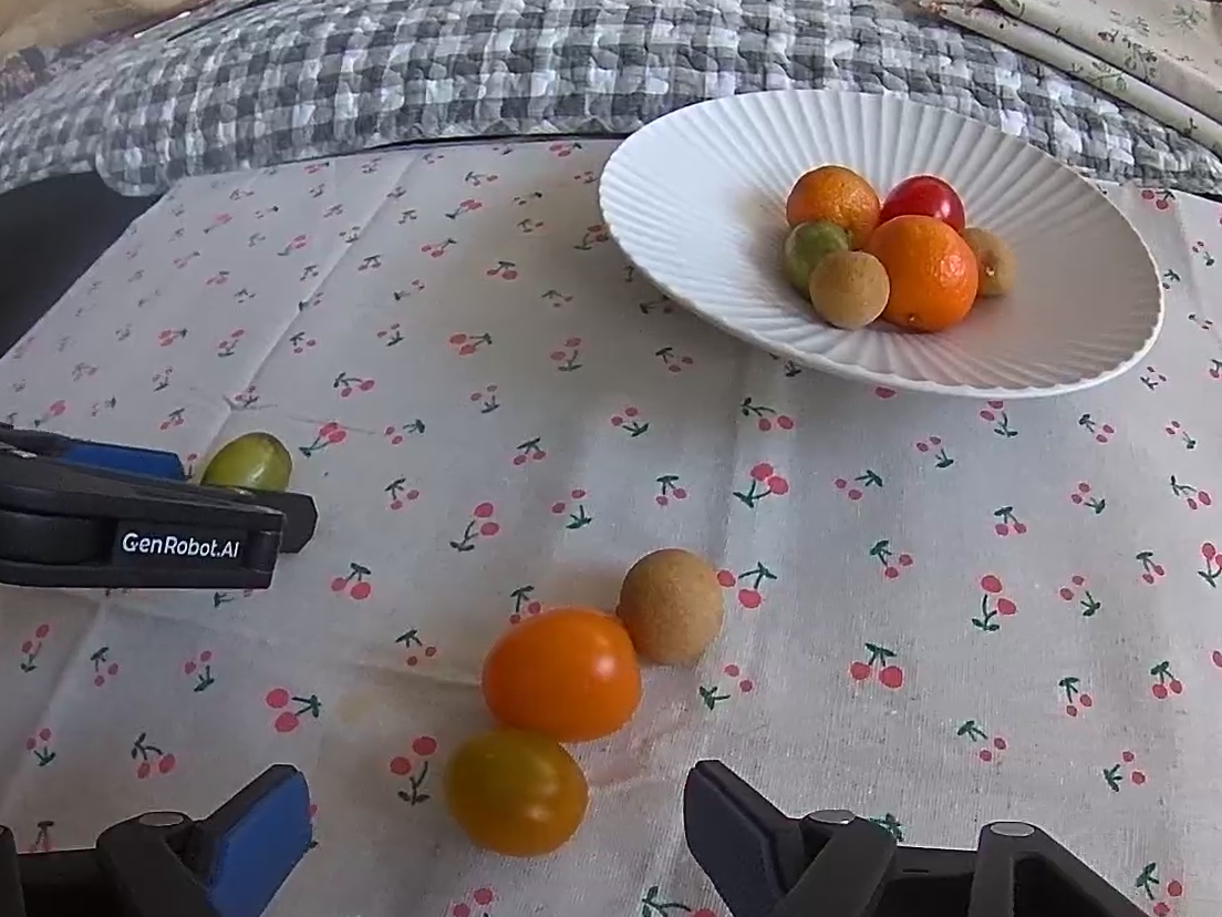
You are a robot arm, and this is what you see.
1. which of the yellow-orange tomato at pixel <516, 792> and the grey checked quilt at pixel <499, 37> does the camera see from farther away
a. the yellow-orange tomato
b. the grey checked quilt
b.
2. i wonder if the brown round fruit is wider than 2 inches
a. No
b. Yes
a.
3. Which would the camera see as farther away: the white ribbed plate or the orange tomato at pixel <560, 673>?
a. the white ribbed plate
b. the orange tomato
a.
